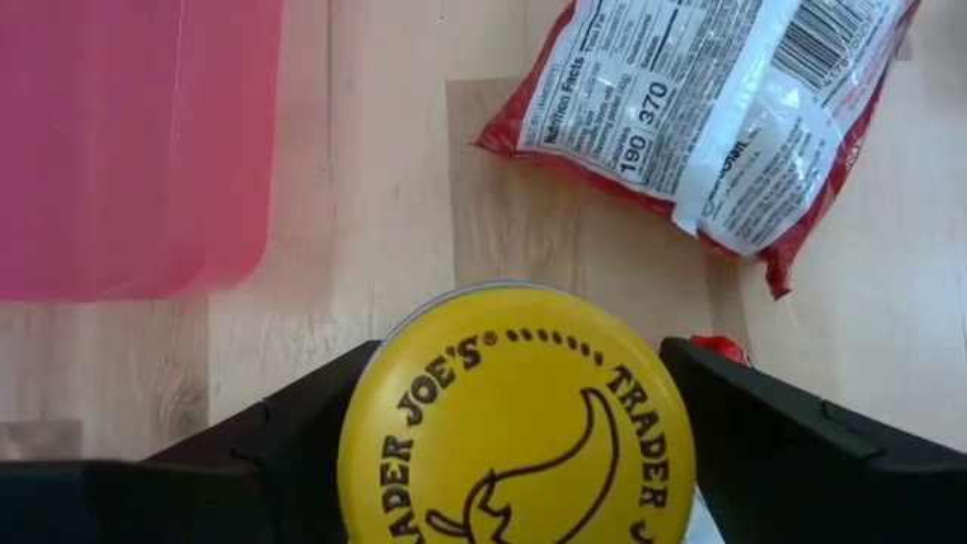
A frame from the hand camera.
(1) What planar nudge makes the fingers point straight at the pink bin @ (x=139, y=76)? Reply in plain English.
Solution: In the wrist camera view, aligning the jaws with the pink bin takes a move of 14.0 centimeters to the left and 6.4 centimeters up.
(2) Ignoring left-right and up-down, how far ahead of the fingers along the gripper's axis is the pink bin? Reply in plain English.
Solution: The forward offset of the pink bin from the gripper's fingertips along the approach axis is 9.8 centimeters.
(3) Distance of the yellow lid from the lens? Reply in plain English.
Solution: The scene depth at the yellow lid is 7.0 centimeters.
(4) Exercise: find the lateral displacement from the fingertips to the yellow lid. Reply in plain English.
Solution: For the fingers to line up with the yellow lid, the hand should shift 0.6 centimeters to the left.
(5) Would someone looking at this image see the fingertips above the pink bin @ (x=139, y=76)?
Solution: No.
